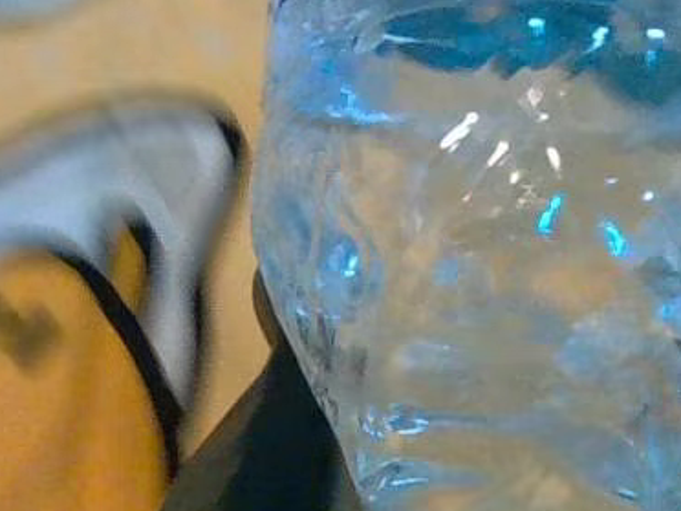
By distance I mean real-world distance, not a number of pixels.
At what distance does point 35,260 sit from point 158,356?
44 millimetres

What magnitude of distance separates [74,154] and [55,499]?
3.68 inches

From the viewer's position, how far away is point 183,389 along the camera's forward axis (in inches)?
6.70

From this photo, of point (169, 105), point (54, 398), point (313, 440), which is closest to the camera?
point (313, 440)

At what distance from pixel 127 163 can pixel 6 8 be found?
82 mm

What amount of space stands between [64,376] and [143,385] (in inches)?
0.72

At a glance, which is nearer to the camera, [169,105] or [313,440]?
[313,440]

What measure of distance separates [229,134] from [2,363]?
0.08 m

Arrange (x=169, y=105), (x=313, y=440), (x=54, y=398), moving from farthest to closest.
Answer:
(x=169, y=105), (x=54, y=398), (x=313, y=440)

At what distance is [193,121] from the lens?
212 mm

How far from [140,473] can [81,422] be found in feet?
0.06

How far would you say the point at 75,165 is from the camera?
0.21 metres

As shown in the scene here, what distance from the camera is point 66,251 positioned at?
0.635 ft

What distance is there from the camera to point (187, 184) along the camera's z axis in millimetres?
201

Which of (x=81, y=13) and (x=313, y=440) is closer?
(x=313, y=440)

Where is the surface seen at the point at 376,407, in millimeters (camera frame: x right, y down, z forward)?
(3, 13, 65)

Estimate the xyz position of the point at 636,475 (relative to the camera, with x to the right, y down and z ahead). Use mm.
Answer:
(25, 19, 61)

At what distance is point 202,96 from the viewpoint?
0.22 metres

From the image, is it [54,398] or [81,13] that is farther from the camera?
[81,13]

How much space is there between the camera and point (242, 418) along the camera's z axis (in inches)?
2.74

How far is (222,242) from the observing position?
0.623ft

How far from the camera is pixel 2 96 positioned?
227 mm

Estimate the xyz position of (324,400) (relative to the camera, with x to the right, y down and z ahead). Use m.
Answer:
(-0.001, 0.013, 0.068)
